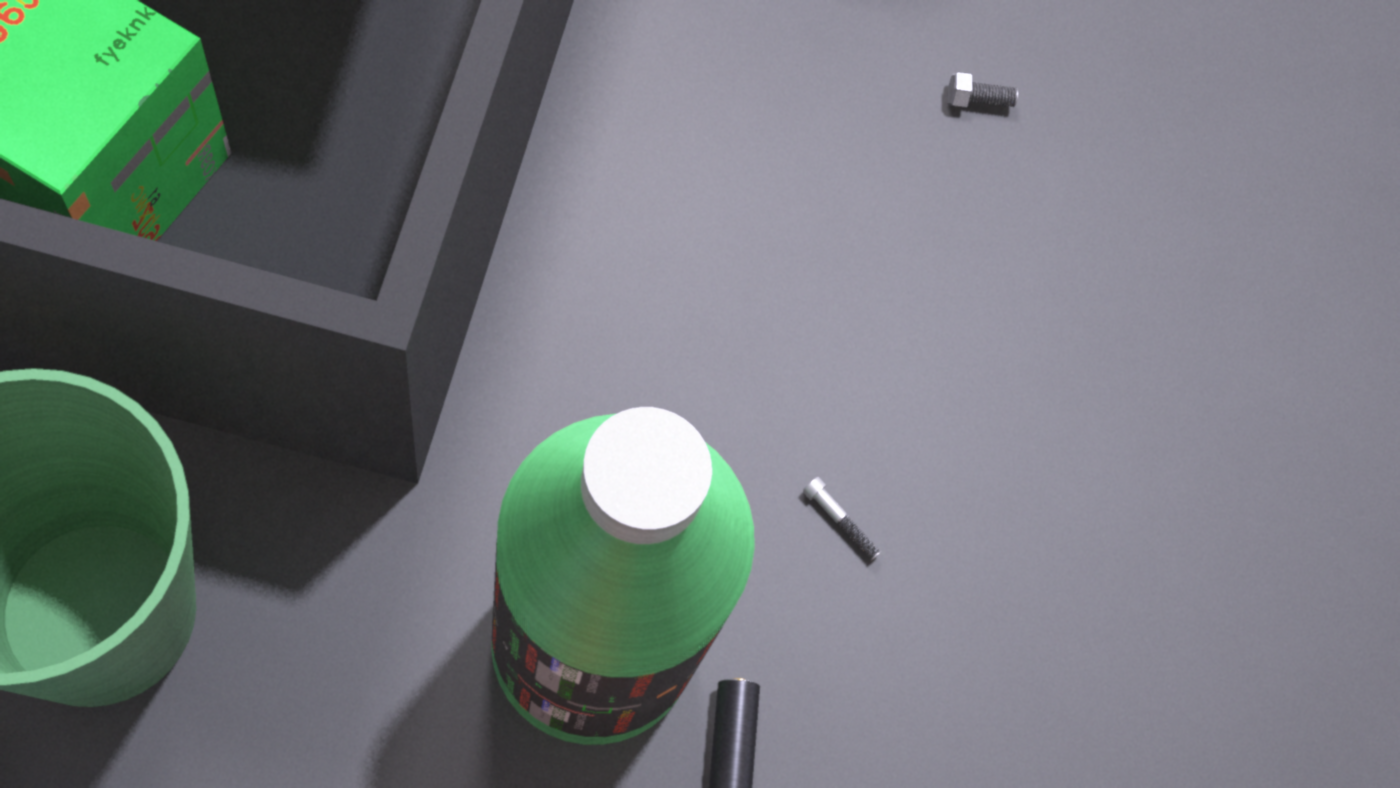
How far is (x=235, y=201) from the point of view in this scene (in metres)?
0.597

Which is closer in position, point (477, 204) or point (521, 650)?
point (521, 650)

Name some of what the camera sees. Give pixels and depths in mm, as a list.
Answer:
- bolt [978, 92]: 648 mm
- bottle [615, 572]: 407 mm

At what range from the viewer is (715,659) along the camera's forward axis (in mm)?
562

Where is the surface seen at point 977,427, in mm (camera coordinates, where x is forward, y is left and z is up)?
(606, -102, -12)

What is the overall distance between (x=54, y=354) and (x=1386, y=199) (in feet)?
1.664

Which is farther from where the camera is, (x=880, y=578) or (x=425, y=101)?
(x=425, y=101)

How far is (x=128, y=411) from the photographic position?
0.462 metres

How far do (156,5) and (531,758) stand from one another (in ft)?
1.034

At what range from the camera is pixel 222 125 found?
1.915ft

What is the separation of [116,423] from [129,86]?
4.60 inches

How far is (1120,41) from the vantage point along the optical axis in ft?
2.220

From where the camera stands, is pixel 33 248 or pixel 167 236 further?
pixel 167 236

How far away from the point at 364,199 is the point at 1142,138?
1.006 feet

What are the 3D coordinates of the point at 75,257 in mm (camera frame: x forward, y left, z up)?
(457, 173, 38)

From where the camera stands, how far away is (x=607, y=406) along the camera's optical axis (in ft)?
1.936

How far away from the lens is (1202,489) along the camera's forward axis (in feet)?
1.996

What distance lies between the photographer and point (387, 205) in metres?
0.604
